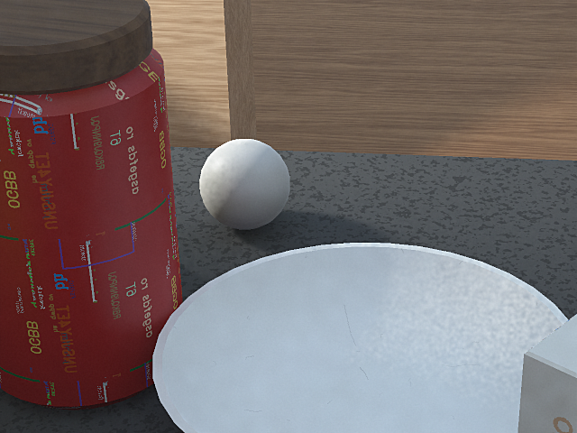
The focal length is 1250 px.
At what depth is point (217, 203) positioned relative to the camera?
504mm

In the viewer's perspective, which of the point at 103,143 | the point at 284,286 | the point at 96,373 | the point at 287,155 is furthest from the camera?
the point at 287,155

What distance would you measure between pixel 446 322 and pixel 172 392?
10.7 centimetres

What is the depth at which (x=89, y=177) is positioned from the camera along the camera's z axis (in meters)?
0.372

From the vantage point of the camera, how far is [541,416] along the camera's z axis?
0.318 m

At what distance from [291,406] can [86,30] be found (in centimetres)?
13.9

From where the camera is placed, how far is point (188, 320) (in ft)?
1.376

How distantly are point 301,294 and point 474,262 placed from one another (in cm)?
6.3

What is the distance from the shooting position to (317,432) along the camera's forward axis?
1.304 ft

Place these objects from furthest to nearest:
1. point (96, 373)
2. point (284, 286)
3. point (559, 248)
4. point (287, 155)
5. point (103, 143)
point (287, 155) → point (559, 248) → point (284, 286) → point (96, 373) → point (103, 143)

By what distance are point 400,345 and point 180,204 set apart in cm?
14.6

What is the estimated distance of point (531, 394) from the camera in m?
0.318

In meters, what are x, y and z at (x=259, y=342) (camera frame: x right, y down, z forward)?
(-0.010, 0.044, 0.434)

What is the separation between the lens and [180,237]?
0.518 m

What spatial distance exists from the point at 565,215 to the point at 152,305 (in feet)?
0.665

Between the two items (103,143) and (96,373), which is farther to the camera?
(96,373)

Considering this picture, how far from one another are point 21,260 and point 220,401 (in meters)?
0.079

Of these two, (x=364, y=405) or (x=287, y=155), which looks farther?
(x=287, y=155)

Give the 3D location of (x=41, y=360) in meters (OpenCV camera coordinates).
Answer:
(-0.080, 0.046, 0.402)

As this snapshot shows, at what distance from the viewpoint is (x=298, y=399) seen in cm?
41.3

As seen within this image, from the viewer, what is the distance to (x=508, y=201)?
538 millimetres

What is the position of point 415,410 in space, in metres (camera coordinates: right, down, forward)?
(0.041, 0.063, 0.406)
